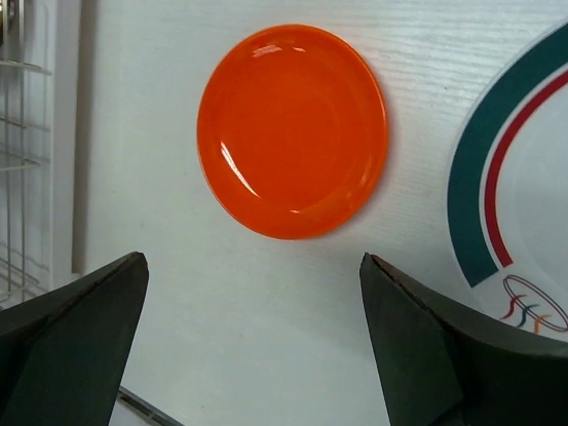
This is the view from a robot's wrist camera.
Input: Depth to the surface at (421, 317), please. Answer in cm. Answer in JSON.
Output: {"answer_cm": 9.3}
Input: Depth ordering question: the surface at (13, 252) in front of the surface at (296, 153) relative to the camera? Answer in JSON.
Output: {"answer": false}
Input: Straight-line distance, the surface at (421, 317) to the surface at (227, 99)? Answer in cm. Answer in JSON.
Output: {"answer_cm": 25.9}
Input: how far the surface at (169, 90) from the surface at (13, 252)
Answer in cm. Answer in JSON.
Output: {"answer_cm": 31.4}
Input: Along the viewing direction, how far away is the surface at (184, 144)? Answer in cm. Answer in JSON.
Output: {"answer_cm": 35.1}
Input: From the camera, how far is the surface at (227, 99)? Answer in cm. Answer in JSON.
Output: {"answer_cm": 31.3}
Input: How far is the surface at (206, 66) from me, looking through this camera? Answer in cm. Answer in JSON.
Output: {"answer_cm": 32.7}
